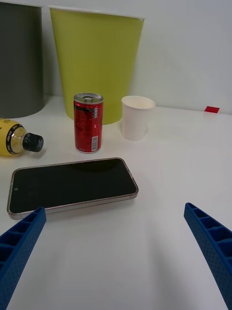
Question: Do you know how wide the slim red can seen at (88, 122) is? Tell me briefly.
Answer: Around 5.0 centimeters across.

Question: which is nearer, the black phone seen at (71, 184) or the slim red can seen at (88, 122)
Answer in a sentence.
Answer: The black phone is the nearer one.

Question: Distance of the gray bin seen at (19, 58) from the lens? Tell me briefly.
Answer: Roughly 39.2 centimeters.

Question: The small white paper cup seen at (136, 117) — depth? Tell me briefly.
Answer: Approximately 38.7 centimeters.

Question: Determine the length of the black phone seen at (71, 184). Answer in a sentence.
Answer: I'd say 16.3 centimeters.

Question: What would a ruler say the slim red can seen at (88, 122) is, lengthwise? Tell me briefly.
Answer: About 11.2 centimeters.

